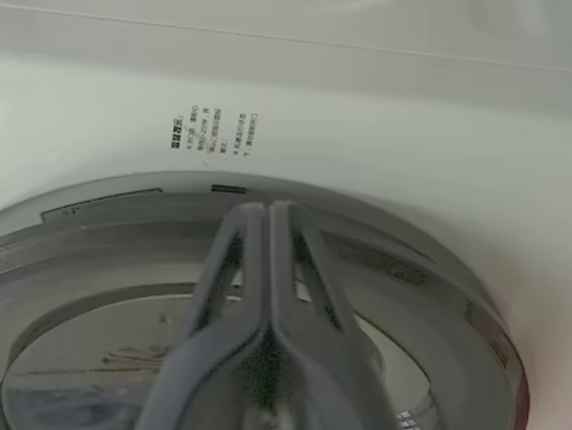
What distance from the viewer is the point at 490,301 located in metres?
0.47

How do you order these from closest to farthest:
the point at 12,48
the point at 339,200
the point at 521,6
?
the point at 12,48, the point at 339,200, the point at 521,6

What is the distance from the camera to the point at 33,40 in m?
0.39

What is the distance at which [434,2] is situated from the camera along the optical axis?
0.51 m

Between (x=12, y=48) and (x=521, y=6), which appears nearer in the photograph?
(x=12, y=48)

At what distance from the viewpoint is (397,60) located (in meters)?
0.43

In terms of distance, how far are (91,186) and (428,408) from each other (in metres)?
0.30

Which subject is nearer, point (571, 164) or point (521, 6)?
point (571, 164)

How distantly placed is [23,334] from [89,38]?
22.2 cm

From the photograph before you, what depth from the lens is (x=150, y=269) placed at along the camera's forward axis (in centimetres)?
43.9

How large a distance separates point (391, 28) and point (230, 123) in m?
0.14

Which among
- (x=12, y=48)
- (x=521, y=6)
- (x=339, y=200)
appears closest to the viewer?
(x=12, y=48)

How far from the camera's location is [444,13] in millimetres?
495

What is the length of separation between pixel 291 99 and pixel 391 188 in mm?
92

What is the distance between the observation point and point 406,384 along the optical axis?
0.50m

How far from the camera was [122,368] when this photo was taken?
0.55 metres

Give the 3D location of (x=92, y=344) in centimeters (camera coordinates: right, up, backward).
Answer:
(-14.8, -9.6, -52.2)

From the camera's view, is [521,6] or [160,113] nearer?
[160,113]

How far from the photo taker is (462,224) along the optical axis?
0.46 metres

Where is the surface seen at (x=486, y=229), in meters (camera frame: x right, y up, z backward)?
(0.130, -0.009, -0.469)

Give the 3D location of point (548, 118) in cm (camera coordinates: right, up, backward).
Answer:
(15.3, 5.8, -41.6)

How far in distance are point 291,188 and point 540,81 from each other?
167mm

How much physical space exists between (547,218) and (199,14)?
0.862 ft
